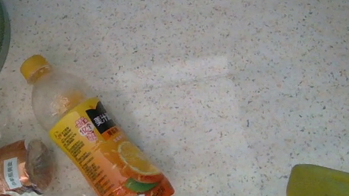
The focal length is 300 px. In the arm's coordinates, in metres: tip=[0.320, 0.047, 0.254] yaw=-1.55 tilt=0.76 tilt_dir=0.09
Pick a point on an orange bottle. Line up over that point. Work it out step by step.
Orange bottle: at (104, 159)
Where the gripper would land: (152, 167)
Error right in the image ~ -0.043 m
Error up in the image ~ 0.008 m
Image right, in the arm's axes = (cos(yaw), sin(yaw)) = (cos(-1.55), sin(-1.55)) = (0.021, -1.000)
Image up, in the arm's axes = (-sin(yaw), cos(yaw)) = (1.000, 0.021)
Move = error right * image right + error up * image up = -0.043 * (0.021, -1.000) + 0.008 * (1.000, 0.021) = (0.007, 0.043) m
New position = tip + move = (0.320, 0.047) + (0.007, 0.043) = (0.327, 0.090) m
Length of the move = sqrt(0.007**2 + 0.043**2) = 0.044 m
Lined up before moving (within 0.02 m)? 0.044 >= 0.02, so no
